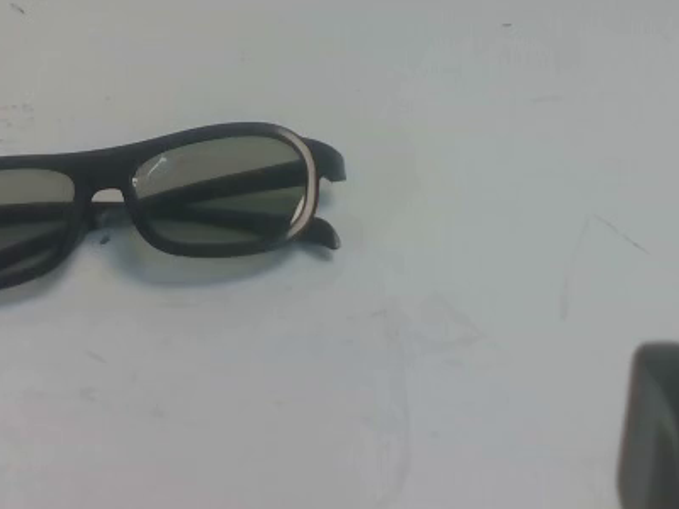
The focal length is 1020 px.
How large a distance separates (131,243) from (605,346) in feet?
0.504

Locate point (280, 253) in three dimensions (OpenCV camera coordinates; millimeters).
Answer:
(-19, 0, 330)

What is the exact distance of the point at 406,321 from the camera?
30.5 centimetres

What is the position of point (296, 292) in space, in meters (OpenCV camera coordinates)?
(-0.013, 0.012, 0.316)

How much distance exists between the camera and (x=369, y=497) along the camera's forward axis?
0.264m

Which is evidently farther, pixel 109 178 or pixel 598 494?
pixel 109 178

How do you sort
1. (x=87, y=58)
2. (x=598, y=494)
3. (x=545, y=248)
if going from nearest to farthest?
(x=598, y=494), (x=545, y=248), (x=87, y=58)

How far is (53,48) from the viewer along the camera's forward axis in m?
0.423

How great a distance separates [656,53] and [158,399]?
0.237 meters

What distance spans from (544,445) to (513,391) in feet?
0.062

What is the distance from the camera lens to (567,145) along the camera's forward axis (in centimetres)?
36.1

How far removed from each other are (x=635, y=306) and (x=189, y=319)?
133 millimetres

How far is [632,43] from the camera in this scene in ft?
1.328

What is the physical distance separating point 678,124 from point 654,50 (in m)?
0.048

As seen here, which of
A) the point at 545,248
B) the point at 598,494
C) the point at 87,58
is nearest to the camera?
the point at 598,494

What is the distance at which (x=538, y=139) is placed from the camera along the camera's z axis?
36.5 cm

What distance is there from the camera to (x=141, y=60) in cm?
41.2

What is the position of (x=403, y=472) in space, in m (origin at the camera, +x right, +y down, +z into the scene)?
(0.016, 0.057, 0.269)

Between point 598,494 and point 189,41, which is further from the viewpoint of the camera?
point 189,41

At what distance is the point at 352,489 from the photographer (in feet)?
0.871

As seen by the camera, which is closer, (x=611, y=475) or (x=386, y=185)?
(x=611, y=475)

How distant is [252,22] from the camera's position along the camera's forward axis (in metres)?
0.430

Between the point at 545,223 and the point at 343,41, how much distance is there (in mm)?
131
